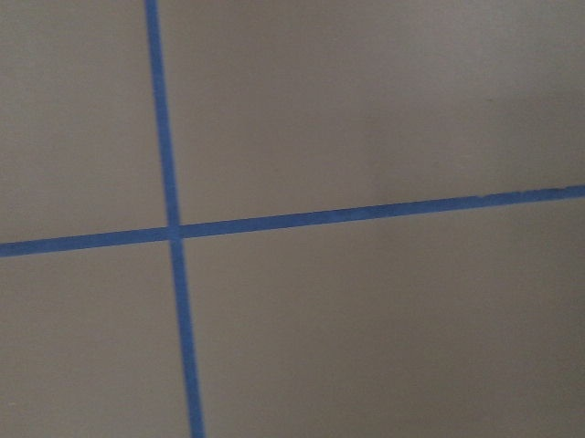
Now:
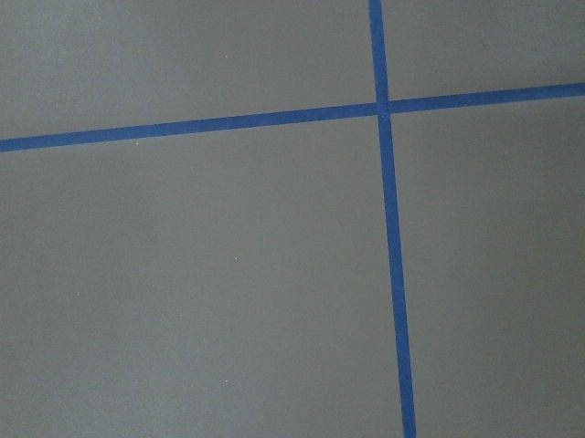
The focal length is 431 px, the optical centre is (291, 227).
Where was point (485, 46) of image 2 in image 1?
[277, 170]
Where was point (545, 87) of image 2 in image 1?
[336, 210]
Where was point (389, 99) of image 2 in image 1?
[181, 223]
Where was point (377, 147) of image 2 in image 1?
[167, 274]
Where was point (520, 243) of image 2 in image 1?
[319, 374]
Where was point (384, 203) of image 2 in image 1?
[174, 335]
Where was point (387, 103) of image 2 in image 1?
[178, 228]
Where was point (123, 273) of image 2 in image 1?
out of view
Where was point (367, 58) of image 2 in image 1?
[159, 181]
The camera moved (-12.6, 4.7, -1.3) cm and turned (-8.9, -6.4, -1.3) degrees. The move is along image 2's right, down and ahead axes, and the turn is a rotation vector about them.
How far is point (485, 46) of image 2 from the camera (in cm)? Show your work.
Match in image 1: (277, 170)
Lens distortion: small
Corrected for the turn = (277, 170) rotated by (8.9, 6.4, 1.3) degrees = (328, 100)
Parallax in x = 328 - 485 = -157 px
Pixels from centre = 328 - 291 = 37 px
Depth = (focal length × move right - pixels from centre × move ahead) / parallax = (431 × (-12.6) - 37 × (-1.3)) / (-157) = (-5430.6 - (-48.1)) / (-157) = -5382.5 / (-157) = 34.3 cm
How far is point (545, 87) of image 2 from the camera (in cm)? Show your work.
Match in image 1: (336, 210)
Lens distortion: small
Corrected for the turn = (336, 210) rotated by (8.9, 6.4, 1.3) degrees = (388, 143)
Parallax in x = 388 - 545 = -157 px
Pixels from centre = 388 - 291 = 97 px
Depth = (focal length × move right - pixels from centre × move ahead) / parallax = (431 × (-12.6) - 97 × (-1.3)) / (-157) = (-5430.6 - (-126.1)) / (-157) = -5304.5 / (-157) = 33.8 cm
